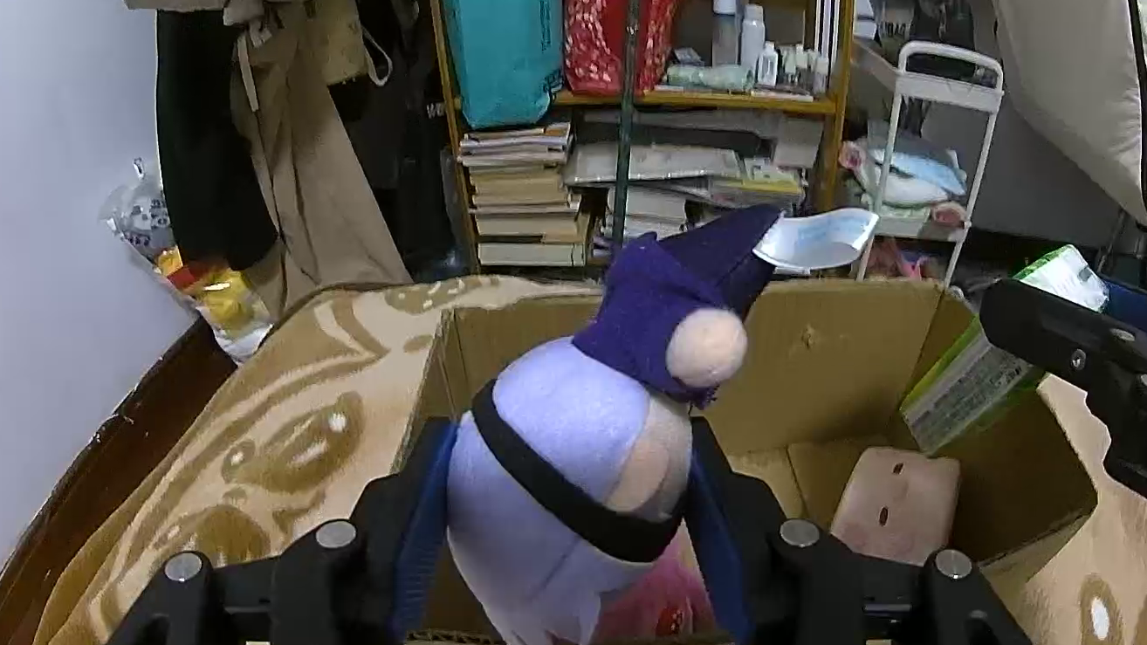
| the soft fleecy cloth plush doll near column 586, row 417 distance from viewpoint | 3.6 inches |
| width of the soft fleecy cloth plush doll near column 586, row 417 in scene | 1.6 inches |
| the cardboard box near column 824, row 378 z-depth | 9.9 inches |
